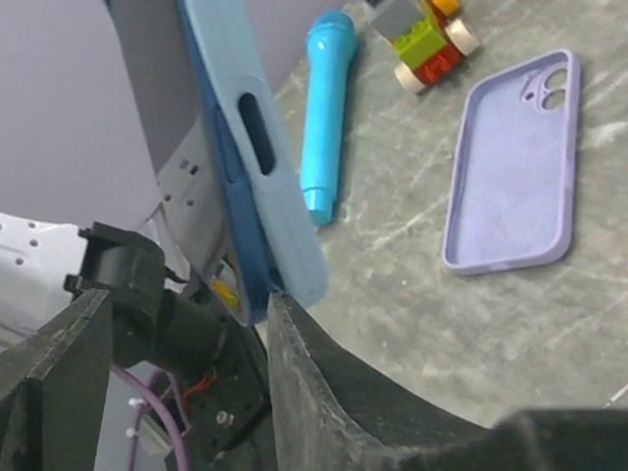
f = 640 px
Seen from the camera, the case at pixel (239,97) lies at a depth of 13.0 centimeters.
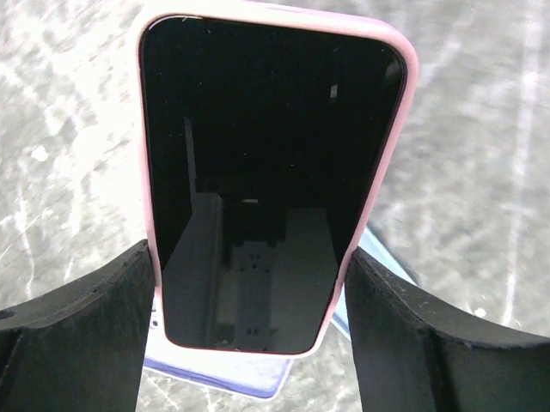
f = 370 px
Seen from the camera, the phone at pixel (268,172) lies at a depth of 12.0 centimeters.
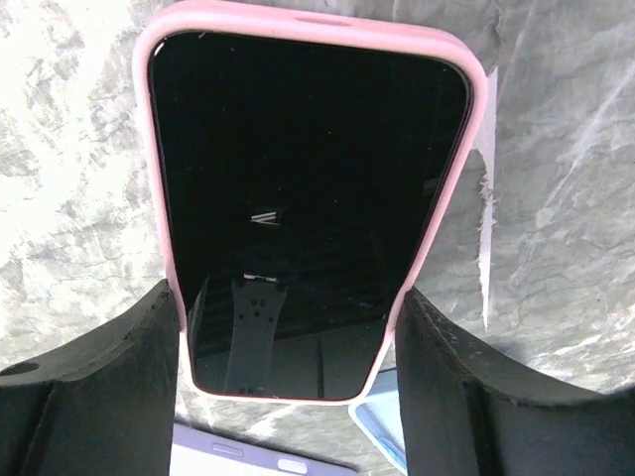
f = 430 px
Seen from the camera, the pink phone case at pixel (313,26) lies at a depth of 8.6 centimeters.
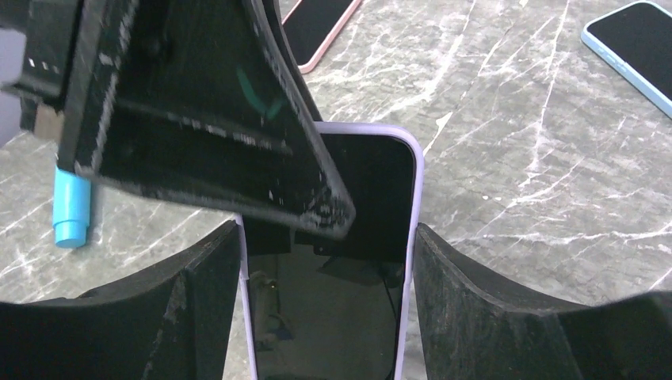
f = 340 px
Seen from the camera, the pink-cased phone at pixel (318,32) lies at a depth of 42.8 centimeters.
